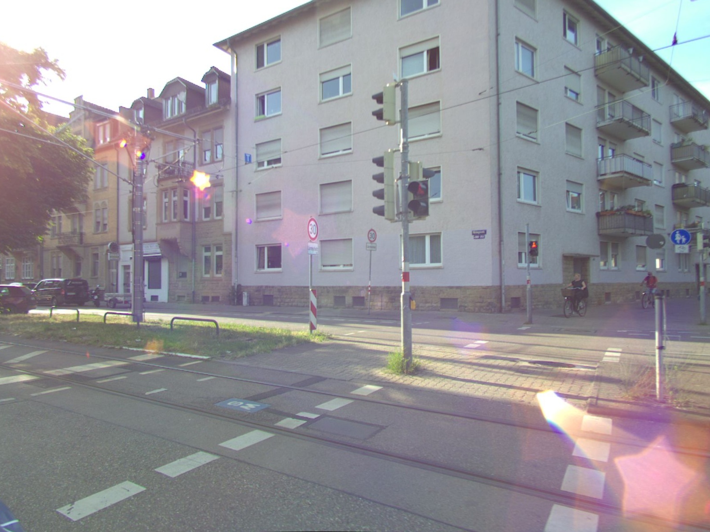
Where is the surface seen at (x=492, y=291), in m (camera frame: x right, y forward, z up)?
(5.61, 18.69, -1.05)

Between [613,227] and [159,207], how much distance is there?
26860 millimetres

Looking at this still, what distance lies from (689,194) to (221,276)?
32628 millimetres

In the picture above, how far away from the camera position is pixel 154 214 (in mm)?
29786

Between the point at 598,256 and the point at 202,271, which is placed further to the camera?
the point at 202,271

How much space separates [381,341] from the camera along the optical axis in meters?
11.2

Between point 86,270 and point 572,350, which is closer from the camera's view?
point 572,350

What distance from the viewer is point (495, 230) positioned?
1892 cm

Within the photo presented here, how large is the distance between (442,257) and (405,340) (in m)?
9.36

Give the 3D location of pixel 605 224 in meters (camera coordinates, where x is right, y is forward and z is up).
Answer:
(13.55, 25.05, 2.19)

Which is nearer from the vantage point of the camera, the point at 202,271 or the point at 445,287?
the point at 445,287

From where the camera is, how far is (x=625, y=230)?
24378 millimetres

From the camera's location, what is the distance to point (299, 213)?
77.8 ft

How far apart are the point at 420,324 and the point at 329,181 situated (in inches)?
372

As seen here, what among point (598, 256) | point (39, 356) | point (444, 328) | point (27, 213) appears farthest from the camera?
point (598, 256)

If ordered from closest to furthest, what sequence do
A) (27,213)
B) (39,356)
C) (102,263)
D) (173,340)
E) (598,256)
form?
(39,356)
(173,340)
(27,213)
(598,256)
(102,263)

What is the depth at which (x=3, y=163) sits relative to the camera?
14637 millimetres

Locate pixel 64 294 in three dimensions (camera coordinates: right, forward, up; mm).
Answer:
(-18908, 27587, -1801)

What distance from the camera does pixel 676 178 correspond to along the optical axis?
34670mm

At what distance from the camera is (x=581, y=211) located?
964 inches

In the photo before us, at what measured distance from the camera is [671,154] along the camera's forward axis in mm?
33607

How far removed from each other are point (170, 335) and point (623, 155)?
92.7ft

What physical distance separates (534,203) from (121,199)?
28.0m
